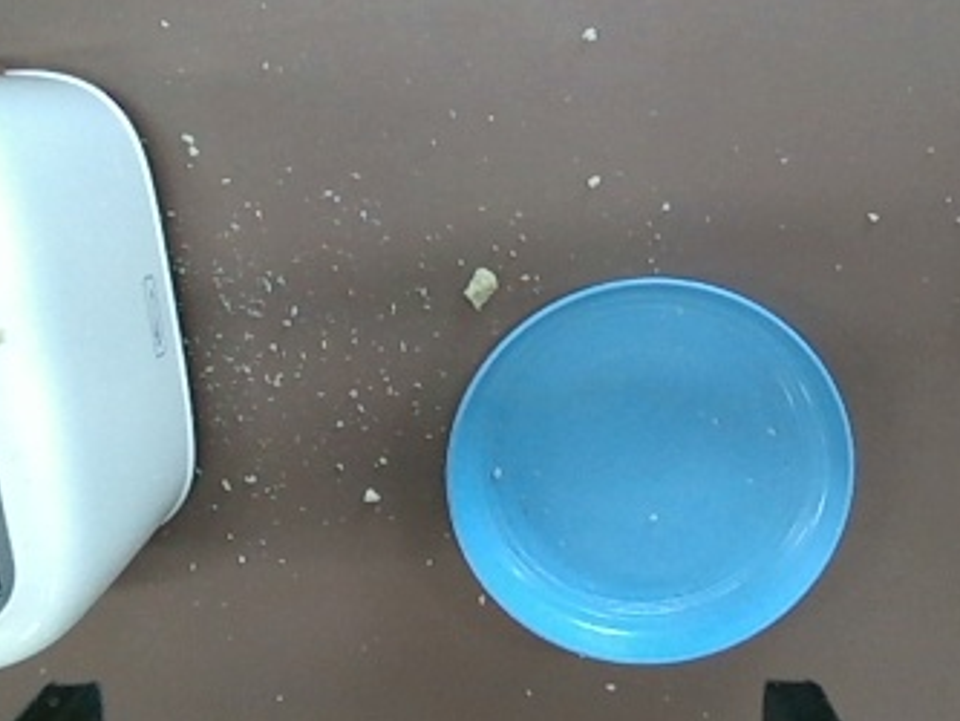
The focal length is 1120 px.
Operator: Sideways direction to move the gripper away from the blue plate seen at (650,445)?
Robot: left
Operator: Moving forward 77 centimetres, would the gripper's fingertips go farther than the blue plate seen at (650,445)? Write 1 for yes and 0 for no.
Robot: 1
